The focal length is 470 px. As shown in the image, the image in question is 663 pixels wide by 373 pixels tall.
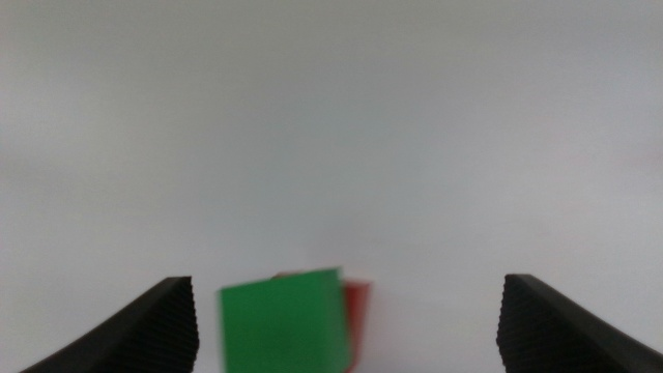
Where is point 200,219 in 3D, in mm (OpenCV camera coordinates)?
(-93, 24, 331)

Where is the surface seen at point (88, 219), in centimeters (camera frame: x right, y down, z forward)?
(-17.9, 2.5, 34.7)

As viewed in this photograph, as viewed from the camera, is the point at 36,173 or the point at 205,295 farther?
the point at 36,173

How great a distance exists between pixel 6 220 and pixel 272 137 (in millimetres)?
217

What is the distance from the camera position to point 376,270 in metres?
0.30

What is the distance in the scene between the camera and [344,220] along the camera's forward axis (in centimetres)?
31.4

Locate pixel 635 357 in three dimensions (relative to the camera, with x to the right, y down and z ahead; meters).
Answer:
(0.050, 0.028, 0.077)

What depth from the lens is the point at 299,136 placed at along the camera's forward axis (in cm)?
32.7

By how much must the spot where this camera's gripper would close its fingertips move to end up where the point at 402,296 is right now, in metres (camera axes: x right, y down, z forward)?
(0.038, 0.039, 0.180)

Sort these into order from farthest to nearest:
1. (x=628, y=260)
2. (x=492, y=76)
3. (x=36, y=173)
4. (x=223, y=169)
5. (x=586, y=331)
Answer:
1. (x=36, y=173)
2. (x=223, y=169)
3. (x=492, y=76)
4. (x=628, y=260)
5. (x=586, y=331)

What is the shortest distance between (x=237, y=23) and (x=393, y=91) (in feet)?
0.41

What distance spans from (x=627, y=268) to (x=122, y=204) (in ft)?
1.10

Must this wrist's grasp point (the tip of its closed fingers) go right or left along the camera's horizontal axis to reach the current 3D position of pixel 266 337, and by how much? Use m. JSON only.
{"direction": "left", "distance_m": 0.035}

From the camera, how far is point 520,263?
29.2 cm

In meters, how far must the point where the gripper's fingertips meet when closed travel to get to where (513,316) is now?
0.04

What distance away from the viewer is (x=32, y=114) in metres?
0.36

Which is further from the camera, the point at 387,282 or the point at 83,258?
the point at 83,258

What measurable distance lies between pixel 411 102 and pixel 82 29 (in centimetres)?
25.9

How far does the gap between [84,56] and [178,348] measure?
32.6 centimetres

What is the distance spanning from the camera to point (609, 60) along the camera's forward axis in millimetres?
299

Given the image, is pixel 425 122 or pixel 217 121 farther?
pixel 217 121

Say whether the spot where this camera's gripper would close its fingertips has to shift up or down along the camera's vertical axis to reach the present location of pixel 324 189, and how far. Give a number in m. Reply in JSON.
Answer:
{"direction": "up", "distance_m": 0.029}

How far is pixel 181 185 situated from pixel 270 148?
7.0cm

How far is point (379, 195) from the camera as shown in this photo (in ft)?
1.03

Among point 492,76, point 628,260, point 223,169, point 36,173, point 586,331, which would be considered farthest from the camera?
point 36,173

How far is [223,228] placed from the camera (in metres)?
0.33

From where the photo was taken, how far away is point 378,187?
31.4 cm
